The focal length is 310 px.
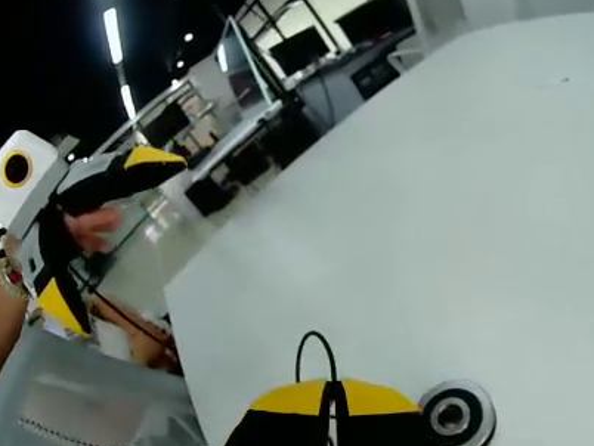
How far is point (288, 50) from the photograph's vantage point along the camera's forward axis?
2.48m

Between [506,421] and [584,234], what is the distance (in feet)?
0.45

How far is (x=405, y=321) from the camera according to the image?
0.20 m

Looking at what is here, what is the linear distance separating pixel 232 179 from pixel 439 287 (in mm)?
3895

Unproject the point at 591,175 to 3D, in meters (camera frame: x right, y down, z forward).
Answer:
(0.237, -0.041, 0.166)

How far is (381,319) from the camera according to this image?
0.21 m

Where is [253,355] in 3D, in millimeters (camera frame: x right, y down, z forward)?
(-42, 121, 267)

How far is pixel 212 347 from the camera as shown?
31.3 centimetres

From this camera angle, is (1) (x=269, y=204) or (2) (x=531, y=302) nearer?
(2) (x=531, y=302)

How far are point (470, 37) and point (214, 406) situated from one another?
1.07 m

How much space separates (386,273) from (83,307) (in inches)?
8.75

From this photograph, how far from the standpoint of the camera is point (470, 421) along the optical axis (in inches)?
4.11

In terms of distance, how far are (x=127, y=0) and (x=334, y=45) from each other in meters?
2.61

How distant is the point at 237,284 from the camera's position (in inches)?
15.33

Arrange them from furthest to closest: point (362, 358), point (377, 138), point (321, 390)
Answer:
point (377, 138), point (362, 358), point (321, 390)

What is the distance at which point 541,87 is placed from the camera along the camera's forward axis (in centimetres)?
30.0

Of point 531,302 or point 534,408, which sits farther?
point 531,302

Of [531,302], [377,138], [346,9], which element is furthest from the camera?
[346,9]

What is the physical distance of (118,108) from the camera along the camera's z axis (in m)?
4.22

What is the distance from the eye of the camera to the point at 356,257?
28.5 cm

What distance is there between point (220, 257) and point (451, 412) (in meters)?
0.43

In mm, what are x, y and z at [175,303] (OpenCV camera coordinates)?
(-200, 129, 469)

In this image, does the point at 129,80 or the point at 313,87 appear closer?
the point at 313,87
